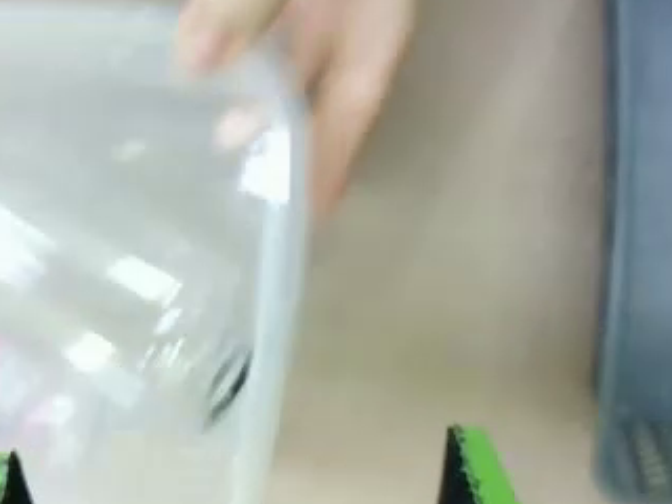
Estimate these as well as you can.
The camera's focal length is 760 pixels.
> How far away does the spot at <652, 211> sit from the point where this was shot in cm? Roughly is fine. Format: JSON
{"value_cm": 39}
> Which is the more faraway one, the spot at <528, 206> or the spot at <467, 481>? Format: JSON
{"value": "spot at <528, 206>"}
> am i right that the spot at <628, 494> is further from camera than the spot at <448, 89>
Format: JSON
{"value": false}
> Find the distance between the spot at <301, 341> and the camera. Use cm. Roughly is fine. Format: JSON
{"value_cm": 43}
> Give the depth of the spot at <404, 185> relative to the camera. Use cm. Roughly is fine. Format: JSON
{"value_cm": 42}
